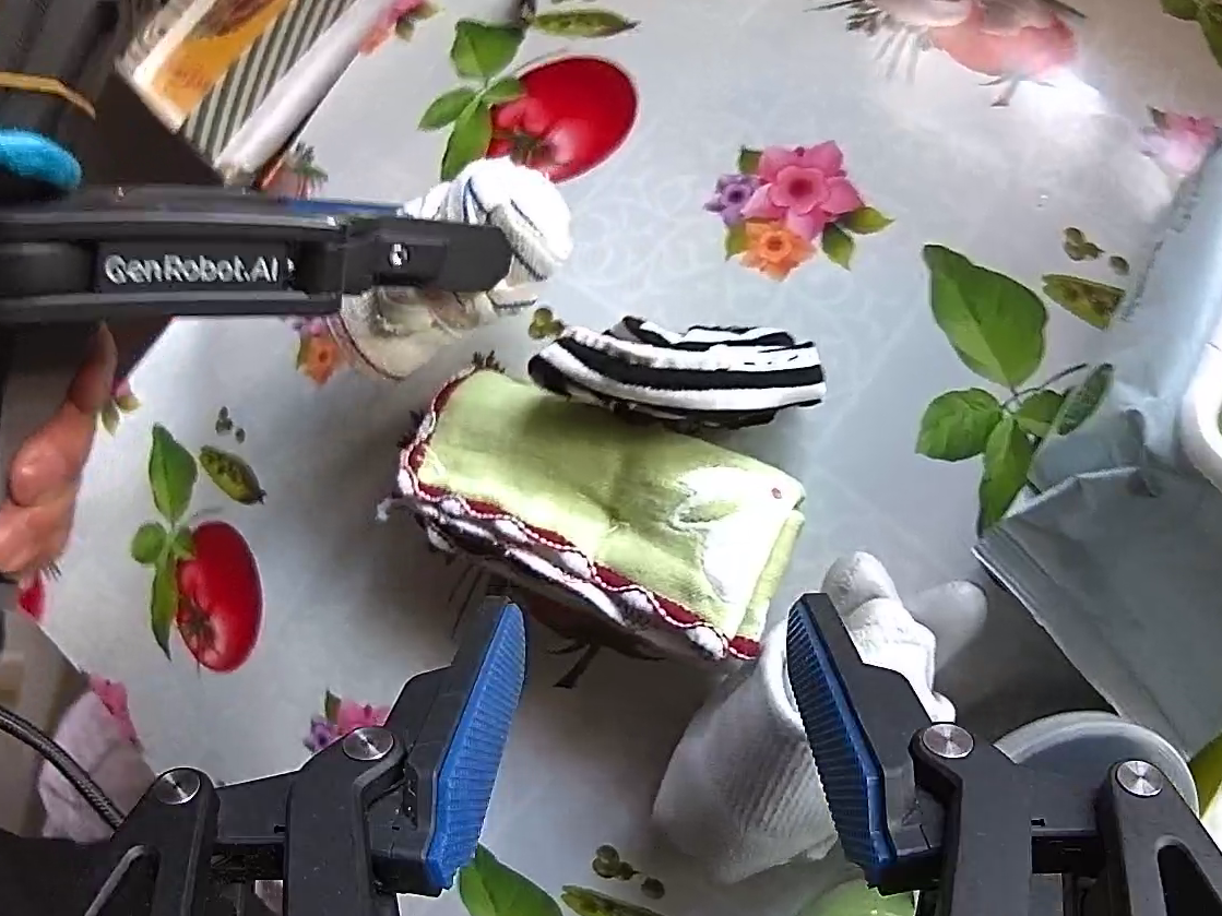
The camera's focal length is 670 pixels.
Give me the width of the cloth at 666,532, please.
48 mm

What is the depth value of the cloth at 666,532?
166 mm

